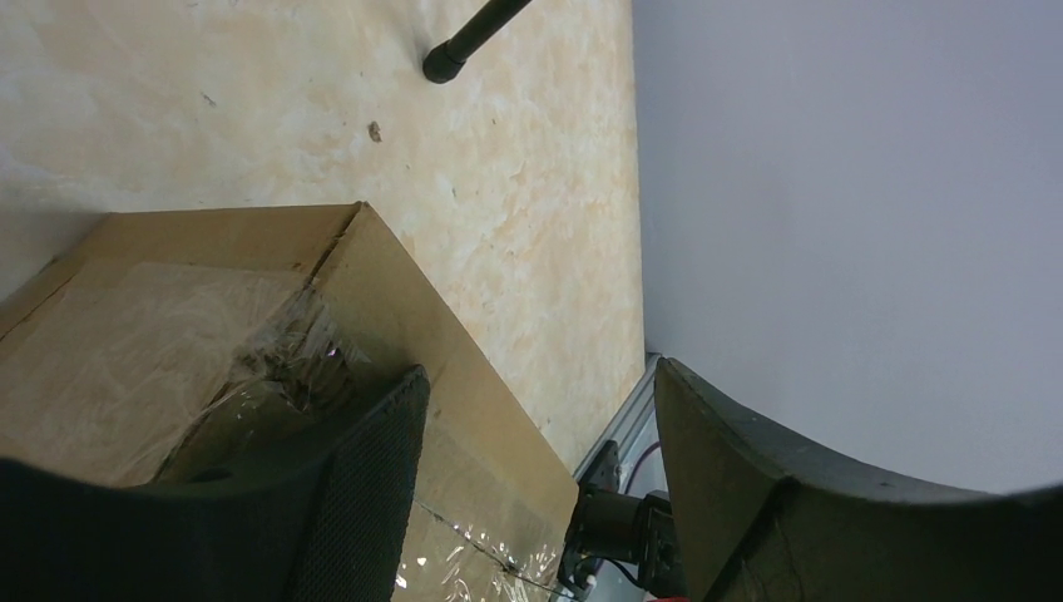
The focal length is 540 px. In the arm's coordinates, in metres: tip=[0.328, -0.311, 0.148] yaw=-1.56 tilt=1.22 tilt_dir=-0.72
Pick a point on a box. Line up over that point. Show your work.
Box: pixel (149, 329)
Spot straight below the gripper: (463, 361)
Offset right in the picture ≈ -0.067 m
Offset up in the picture ≈ 0.016 m
Picture right, in the arm's axes = (cos(yaw), sin(yaw)) = (cos(-1.56), sin(-1.56)) = (0.011, -1.000)
Picture up, in the arm's axes = (-sin(yaw), cos(yaw)) = (1.000, 0.011)
Move = offset right × picture right + offset up × picture up = -0.067 × (0.011, -1.000) + 0.016 × (1.000, 0.011) = (0.015, 0.067) m
New position = tip + move = (0.328, -0.311) + (0.015, 0.067) = (0.343, -0.244) m
Length of the move = √(0.015² + 0.067²) = 0.069 m
Lined up already (within 0.02 m)? 0.069 ≥ 0.02, so no
